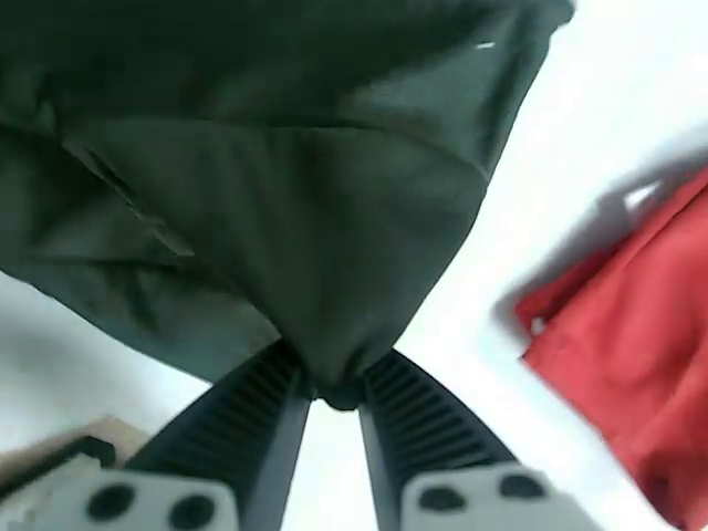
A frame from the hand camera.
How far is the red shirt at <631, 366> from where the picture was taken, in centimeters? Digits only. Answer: 21.6
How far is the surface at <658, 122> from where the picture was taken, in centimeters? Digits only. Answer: 21.2
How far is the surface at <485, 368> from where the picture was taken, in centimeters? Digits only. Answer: 24.0
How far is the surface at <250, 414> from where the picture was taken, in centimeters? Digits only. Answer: 9.7
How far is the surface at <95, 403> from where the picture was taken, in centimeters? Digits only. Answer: 23.0
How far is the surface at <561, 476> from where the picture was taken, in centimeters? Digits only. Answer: 26.2
